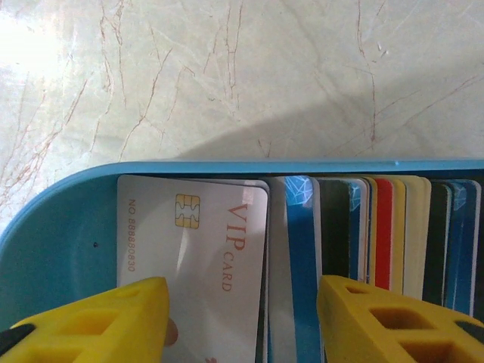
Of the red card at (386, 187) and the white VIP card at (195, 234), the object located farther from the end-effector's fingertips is the red card.
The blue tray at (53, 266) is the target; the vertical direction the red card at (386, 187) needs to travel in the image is down.
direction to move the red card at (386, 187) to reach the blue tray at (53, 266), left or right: left
